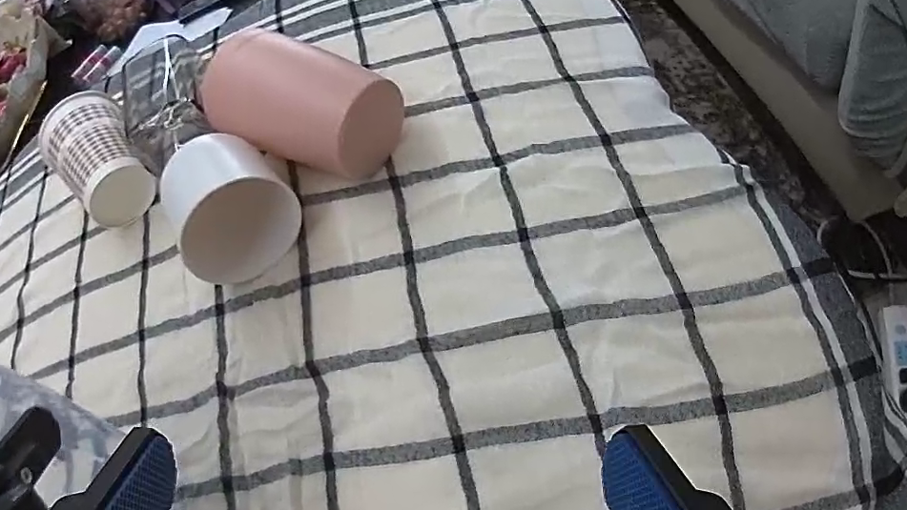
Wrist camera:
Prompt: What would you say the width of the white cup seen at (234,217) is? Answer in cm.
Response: Somewhere near 8.2 centimetres.

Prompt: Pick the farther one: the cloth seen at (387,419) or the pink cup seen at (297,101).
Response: The pink cup is deeper.

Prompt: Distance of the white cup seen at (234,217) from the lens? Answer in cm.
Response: I'd say 28.9 centimetres.

